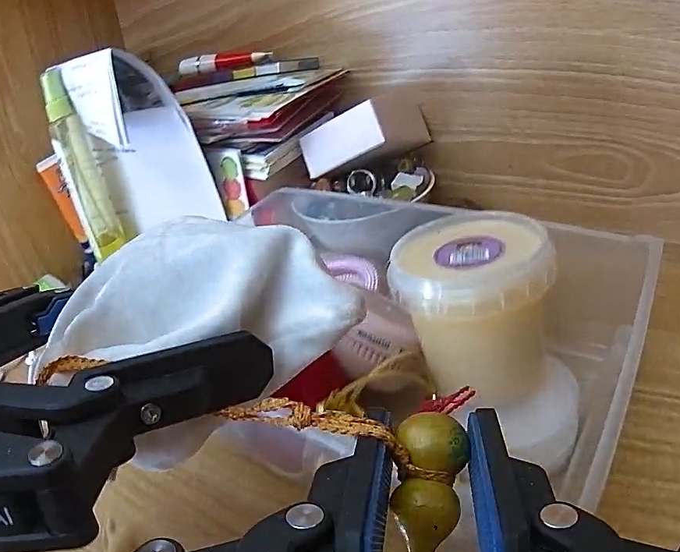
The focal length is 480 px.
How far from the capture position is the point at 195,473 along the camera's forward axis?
0.244m

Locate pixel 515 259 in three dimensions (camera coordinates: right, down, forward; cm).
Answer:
(6.5, -0.7, 17.2)

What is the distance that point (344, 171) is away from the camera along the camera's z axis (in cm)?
35.5

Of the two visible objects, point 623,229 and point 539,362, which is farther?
point 623,229

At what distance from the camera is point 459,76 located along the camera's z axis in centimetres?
33.6

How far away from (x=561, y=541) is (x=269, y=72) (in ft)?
1.218

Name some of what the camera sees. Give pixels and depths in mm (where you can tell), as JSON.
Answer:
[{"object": "bin", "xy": [626, 334]}, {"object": "yellow tub", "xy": [478, 302], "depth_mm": 161}, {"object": "green gourd charm", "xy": [429, 466], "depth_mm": 103}]

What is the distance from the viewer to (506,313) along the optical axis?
0.529ft

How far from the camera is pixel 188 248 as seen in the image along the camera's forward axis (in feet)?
0.466

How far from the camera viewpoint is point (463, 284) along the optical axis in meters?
0.167

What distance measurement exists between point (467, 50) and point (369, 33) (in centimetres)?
8.2

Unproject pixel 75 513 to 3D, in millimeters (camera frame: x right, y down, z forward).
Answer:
(-55, 45, 77)

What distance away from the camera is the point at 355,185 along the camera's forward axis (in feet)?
1.152

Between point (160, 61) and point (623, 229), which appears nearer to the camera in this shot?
point (623, 229)

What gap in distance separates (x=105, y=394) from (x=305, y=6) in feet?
1.219

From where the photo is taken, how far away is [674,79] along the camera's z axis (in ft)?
0.815

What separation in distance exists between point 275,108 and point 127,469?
24.9cm

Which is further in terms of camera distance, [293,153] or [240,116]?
[293,153]
